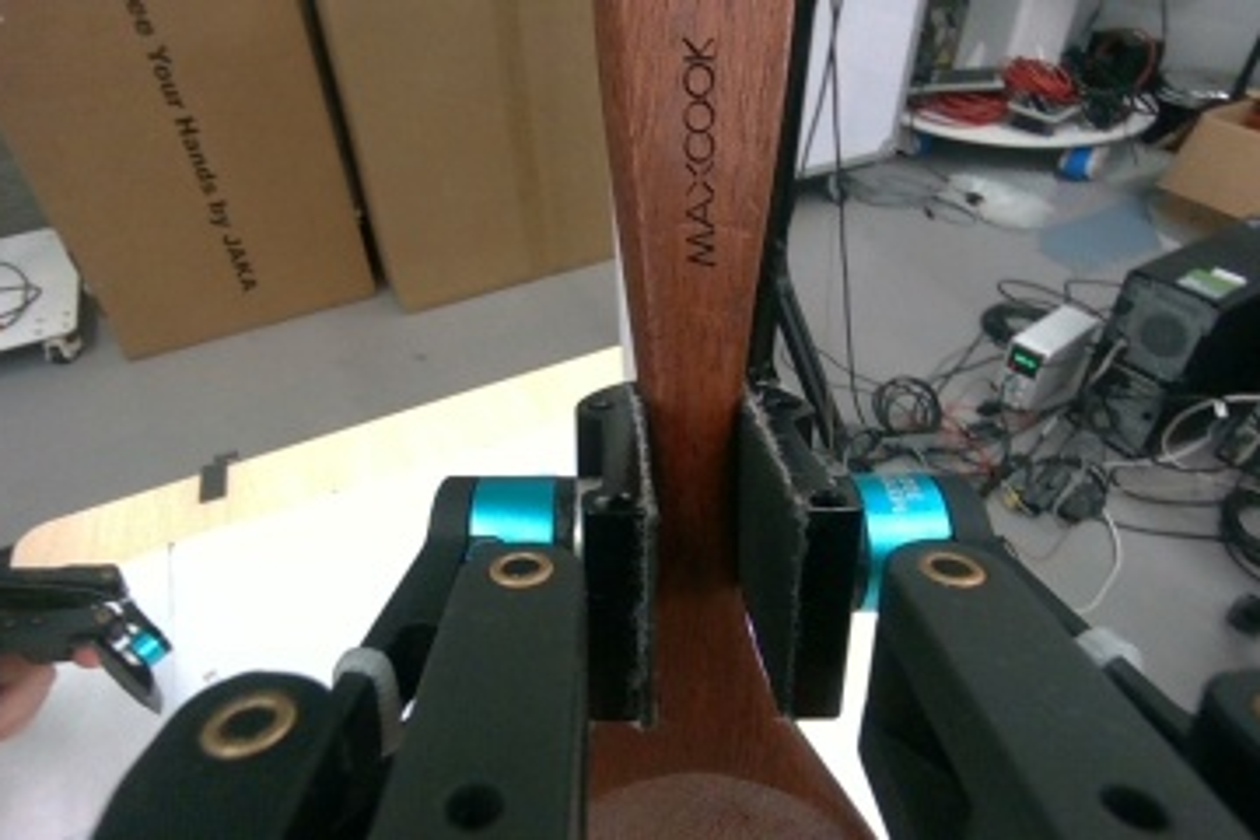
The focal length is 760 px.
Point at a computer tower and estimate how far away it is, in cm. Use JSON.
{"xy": [1212, 302], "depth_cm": 125.1}
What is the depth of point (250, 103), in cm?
168.2
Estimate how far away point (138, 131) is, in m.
1.616
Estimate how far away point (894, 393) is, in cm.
160.3
